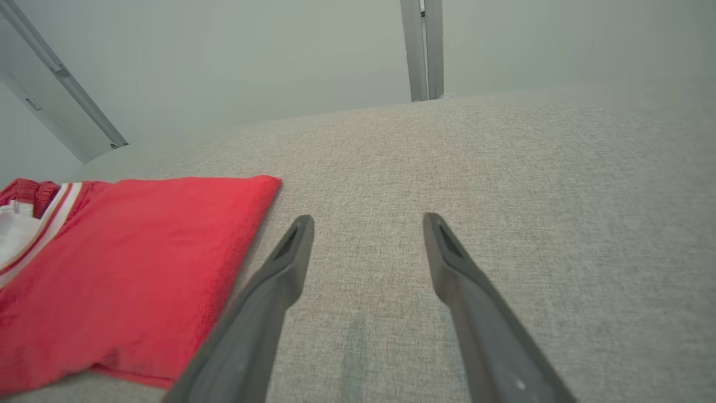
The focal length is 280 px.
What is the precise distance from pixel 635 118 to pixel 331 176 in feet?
0.864

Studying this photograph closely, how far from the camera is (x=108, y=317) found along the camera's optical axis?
0.156m

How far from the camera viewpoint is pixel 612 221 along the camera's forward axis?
155mm

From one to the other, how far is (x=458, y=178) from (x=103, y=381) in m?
0.266

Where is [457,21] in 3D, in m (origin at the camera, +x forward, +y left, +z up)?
(0.515, -0.191, 0.340)

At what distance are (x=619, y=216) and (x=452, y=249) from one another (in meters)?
0.139

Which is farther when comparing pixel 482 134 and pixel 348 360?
pixel 482 134

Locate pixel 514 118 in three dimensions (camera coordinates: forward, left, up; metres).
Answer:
(0.258, -0.149, 0.078)

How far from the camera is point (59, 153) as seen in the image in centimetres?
76.2

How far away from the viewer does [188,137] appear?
16.87 inches

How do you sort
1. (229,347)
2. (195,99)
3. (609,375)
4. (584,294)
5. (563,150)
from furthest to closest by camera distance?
(195,99) > (563,150) > (584,294) > (609,375) > (229,347)

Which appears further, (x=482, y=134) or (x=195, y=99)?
(x=195, y=99)

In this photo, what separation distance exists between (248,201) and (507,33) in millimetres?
569

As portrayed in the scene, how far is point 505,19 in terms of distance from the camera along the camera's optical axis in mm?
494

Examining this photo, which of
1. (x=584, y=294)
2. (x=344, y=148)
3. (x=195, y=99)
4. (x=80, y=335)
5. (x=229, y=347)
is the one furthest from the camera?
(x=195, y=99)

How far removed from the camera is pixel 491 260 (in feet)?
0.506

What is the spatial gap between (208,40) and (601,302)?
799 mm

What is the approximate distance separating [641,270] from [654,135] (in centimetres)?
13.9

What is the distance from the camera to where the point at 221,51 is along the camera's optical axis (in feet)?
2.101

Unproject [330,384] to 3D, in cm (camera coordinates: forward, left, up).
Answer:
(12.9, 1.3, -8.7)

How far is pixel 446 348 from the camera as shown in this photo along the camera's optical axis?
129mm

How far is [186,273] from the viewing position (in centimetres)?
16.7
